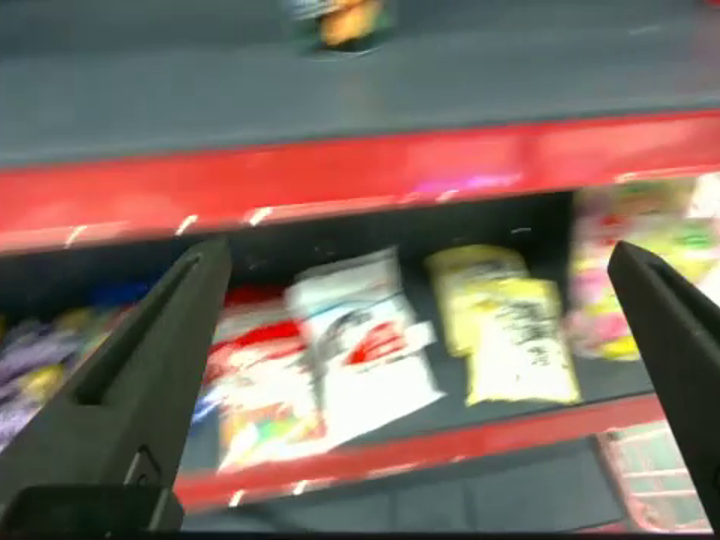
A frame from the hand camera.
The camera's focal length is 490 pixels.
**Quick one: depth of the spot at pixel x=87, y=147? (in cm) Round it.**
28

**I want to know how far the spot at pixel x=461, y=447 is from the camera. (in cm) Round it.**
61

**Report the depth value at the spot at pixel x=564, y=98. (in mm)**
303

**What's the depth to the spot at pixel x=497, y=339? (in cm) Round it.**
65

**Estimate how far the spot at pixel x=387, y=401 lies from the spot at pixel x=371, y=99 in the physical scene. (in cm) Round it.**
40

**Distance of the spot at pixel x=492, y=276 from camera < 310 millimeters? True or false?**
false

